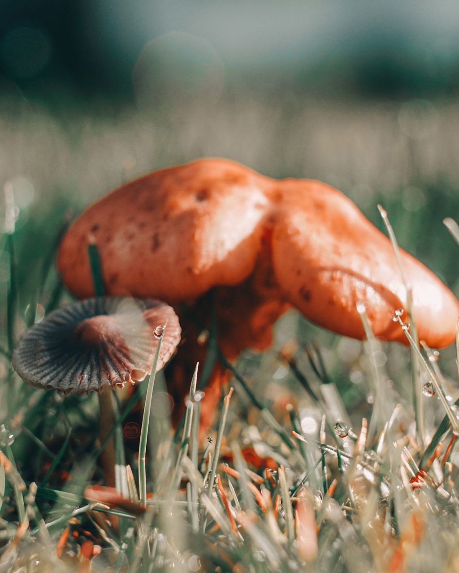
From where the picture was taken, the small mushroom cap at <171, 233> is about four inches away.
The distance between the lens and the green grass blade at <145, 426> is three inches.
